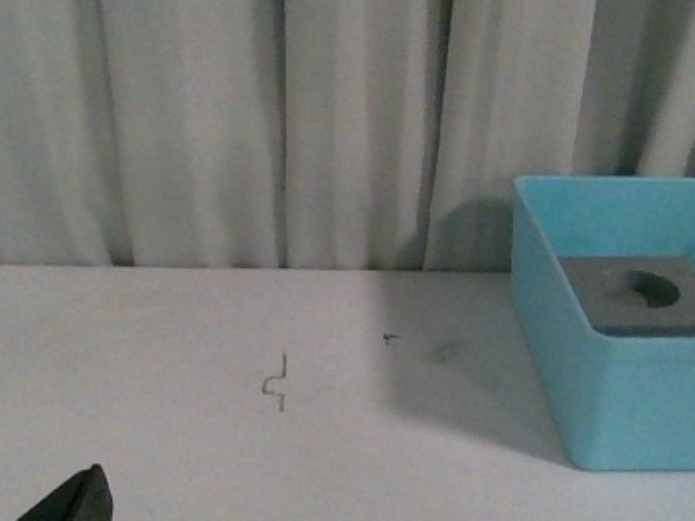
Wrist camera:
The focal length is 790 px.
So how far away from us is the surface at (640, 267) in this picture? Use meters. Approximately 0.527 m
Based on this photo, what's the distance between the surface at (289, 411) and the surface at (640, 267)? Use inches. Approximately 10.0 in
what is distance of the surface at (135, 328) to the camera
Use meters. Approximately 0.608 m
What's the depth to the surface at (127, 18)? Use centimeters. Approximately 57.4 cm
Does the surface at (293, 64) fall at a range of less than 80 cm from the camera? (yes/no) Yes
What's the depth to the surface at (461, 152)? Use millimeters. Approximately 629 mm
